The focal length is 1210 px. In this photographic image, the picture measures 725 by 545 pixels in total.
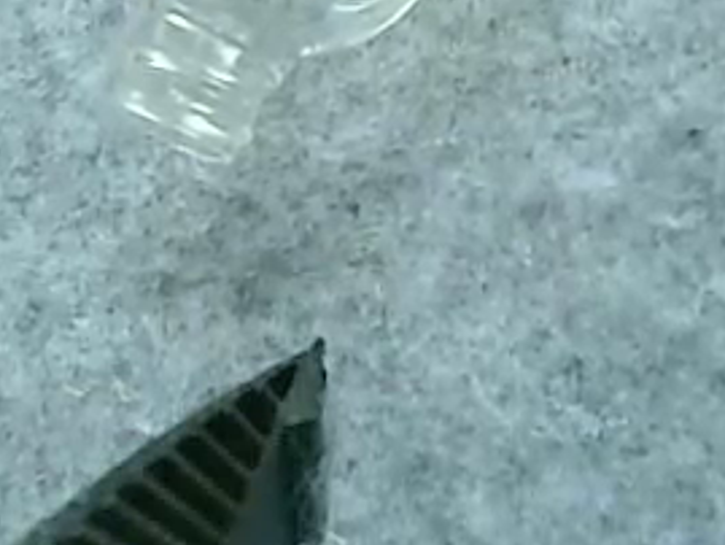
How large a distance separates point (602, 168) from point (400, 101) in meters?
0.028

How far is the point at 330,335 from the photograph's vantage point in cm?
15.2

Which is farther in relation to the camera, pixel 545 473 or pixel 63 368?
pixel 63 368

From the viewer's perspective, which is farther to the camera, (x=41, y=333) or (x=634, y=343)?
(x=41, y=333)

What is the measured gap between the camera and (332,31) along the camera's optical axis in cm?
16.1

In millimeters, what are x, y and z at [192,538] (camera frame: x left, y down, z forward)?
(14, 21, 100)

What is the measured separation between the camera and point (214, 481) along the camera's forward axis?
0.108m

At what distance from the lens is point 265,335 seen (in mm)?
154

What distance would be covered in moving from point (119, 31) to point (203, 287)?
0.133 ft

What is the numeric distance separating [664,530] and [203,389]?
58 mm

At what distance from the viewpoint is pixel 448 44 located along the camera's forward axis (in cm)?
15.5

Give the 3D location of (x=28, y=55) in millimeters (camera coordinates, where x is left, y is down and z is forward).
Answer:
(48, -31, 175)

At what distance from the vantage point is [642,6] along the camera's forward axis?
0.149m

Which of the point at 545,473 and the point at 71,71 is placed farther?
the point at 71,71

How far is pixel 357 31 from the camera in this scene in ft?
0.524

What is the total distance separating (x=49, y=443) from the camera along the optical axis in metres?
0.160

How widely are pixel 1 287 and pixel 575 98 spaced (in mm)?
81

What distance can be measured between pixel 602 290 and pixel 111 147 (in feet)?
0.229

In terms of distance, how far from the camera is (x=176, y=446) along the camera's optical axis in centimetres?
11.1

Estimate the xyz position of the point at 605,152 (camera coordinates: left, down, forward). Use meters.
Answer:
(-0.029, -0.014, 0.146)
